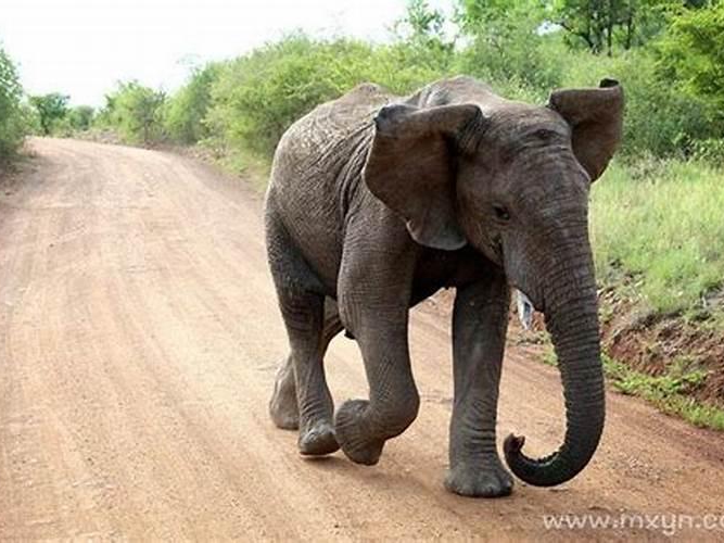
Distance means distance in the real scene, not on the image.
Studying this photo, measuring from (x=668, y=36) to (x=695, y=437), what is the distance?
9.24m

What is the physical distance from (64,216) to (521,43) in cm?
1021

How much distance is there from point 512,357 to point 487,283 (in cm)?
361

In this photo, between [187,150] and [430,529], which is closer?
[430,529]

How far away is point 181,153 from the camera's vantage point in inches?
1410

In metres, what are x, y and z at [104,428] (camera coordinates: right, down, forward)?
(-1.65, 1.01, 7.14)

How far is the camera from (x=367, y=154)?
225 inches

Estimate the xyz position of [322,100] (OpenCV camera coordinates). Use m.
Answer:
(-0.81, -3.56, 23.23)

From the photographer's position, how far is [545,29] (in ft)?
107

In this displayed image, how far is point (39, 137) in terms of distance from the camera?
45762 millimetres

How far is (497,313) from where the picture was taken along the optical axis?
5.86 m

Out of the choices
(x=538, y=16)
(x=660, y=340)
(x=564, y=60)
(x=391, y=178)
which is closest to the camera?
(x=391, y=178)

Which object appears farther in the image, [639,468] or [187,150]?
[187,150]

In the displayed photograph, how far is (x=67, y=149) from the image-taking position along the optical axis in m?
36.0

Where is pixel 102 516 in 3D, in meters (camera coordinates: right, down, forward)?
(-1.30, 1.23, 5.58)

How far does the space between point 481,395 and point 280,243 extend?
1795 millimetres

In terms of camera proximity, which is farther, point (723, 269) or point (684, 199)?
point (684, 199)

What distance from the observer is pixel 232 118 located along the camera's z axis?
2693 cm

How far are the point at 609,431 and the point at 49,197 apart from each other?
16806 mm

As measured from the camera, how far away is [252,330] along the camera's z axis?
33.8 feet

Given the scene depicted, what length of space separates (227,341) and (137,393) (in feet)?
6.13

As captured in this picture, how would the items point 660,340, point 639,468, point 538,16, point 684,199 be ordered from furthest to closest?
point 538,16 > point 684,199 > point 660,340 > point 639,468

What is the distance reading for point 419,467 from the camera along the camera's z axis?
6.29 m
